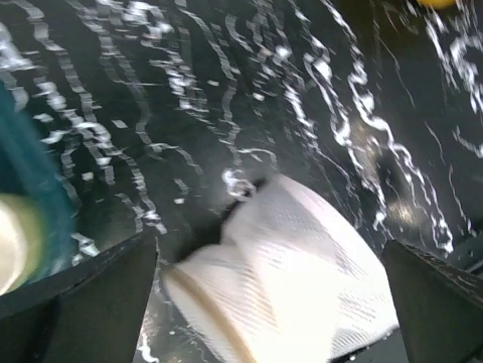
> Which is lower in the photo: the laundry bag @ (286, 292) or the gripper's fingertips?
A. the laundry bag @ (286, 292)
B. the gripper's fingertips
A. the laundry bag @ (286, 292)
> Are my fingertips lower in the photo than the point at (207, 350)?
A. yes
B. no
B. no
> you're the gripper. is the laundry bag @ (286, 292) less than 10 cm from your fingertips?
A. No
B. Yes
A. No
